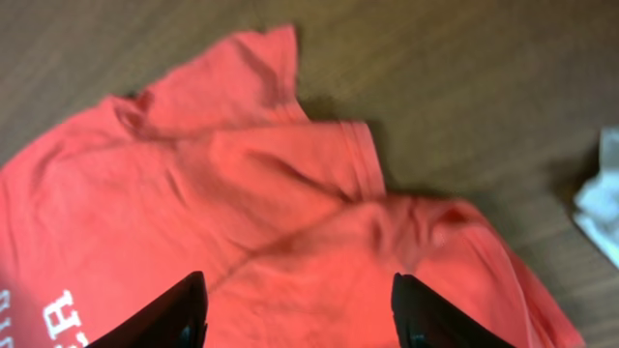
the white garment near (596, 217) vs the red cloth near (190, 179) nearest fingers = The white garment
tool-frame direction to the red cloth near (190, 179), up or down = Down
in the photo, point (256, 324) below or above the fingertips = Below
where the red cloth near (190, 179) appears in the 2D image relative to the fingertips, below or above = Above
